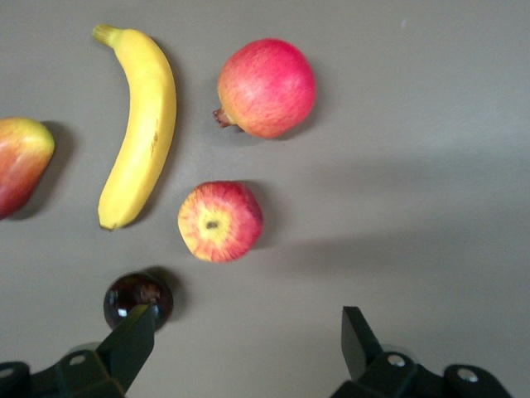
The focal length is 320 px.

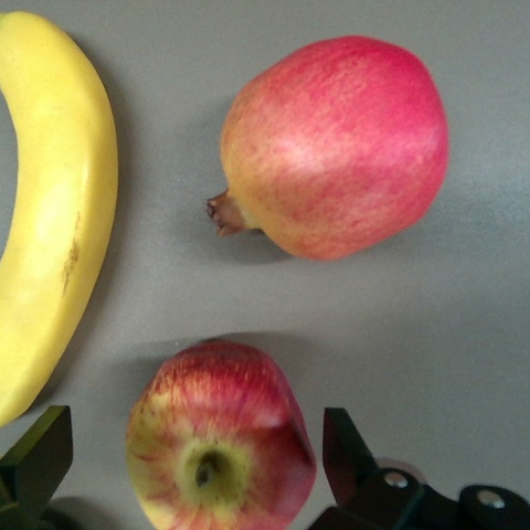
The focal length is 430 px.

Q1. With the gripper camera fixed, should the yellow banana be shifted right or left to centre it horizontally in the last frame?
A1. right

